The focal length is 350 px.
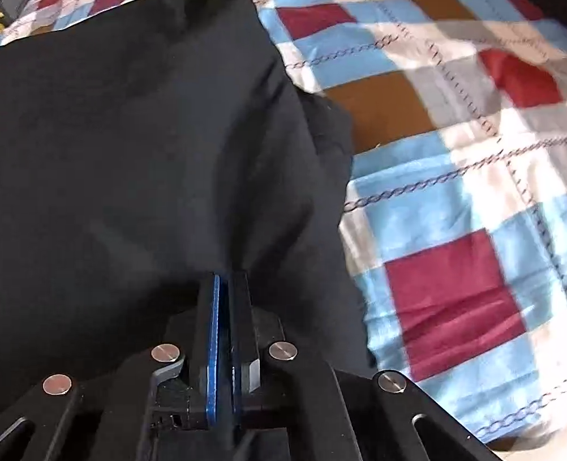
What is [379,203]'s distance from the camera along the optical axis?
0.201 metres

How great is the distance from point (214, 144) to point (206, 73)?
3.9 centimetres

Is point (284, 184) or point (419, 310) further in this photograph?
point (419, 310)

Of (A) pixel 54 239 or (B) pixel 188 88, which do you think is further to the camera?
(B) pixel 188 88

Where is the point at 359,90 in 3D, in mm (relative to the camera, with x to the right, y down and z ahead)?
(61, -104, 249)

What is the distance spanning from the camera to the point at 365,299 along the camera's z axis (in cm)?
17.4

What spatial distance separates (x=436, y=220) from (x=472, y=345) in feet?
0.241

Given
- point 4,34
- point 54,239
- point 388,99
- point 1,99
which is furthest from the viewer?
point 4,34

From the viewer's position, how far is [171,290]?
122 mm

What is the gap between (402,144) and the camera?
21.9cm

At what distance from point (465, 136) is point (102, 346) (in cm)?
24.4

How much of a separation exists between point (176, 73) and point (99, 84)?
0.140ft

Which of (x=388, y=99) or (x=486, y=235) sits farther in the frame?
(x=388, y=99)

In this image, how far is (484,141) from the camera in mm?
210

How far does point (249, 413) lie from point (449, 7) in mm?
419

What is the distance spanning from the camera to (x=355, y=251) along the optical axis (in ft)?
0.619

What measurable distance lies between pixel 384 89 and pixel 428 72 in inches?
1.90

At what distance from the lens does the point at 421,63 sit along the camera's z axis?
255 mm

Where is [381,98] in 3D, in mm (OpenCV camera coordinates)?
(76, -96, 242)

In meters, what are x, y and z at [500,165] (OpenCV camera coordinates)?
(0.148, -0.038, 0.199)

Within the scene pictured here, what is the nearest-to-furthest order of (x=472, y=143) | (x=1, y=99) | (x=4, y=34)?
1. (x=1, y=99)
2. (x=472, y=143)
3. (x=4, y=34)

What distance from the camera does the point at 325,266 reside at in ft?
0.441

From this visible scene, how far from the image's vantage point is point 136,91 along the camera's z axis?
0.470 ft
